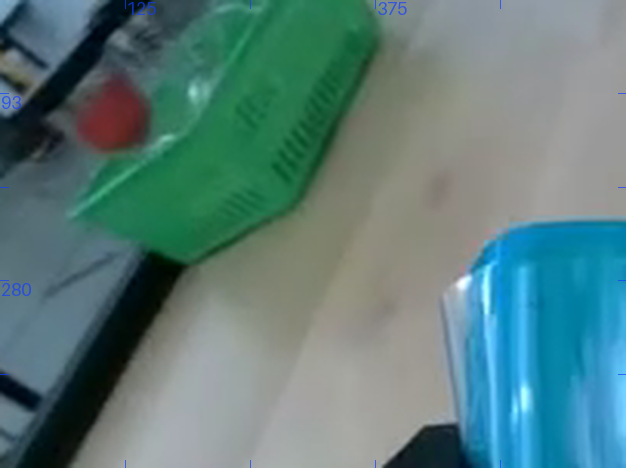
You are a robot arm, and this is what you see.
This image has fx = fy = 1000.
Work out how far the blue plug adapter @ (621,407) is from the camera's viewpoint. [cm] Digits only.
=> 8.2
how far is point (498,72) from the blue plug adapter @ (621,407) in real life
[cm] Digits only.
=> 28.1
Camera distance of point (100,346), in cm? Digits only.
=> 47.0
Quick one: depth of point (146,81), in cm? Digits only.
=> 44.9
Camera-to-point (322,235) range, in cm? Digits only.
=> 38.2
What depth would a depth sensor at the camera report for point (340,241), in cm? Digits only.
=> 36.3
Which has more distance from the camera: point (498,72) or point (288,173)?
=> point (288,173)
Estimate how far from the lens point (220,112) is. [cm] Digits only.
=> 40.6
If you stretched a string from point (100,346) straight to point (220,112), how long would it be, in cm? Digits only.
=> 13.0
